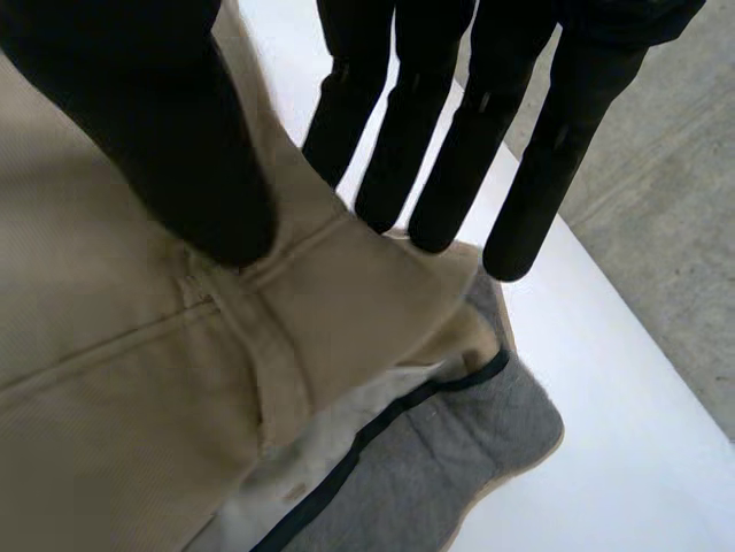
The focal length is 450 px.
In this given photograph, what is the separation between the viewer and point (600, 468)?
9.23 inches

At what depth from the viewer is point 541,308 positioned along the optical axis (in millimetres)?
327

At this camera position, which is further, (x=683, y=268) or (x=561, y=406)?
(x=683, y=268)

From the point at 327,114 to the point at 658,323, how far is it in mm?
446

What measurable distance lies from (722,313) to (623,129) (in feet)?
0.695

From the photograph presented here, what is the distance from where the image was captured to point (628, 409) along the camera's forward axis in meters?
0.303

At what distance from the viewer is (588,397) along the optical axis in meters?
0.281

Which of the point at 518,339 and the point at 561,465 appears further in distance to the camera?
the point at 518,339

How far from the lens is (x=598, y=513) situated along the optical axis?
209mm

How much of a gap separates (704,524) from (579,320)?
0.147m

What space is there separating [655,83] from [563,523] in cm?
46.3

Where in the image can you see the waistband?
(265, 334)

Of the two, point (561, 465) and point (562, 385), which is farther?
point (562, 385)

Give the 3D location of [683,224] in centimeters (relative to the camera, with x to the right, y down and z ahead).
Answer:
(31.3, -4.6, 43.7)

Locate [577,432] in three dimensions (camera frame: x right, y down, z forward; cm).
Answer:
(11.6, 8.7, 24.4)

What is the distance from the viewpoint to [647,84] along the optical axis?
47.0 centimetres

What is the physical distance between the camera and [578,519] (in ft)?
0.648

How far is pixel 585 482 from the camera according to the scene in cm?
21.8
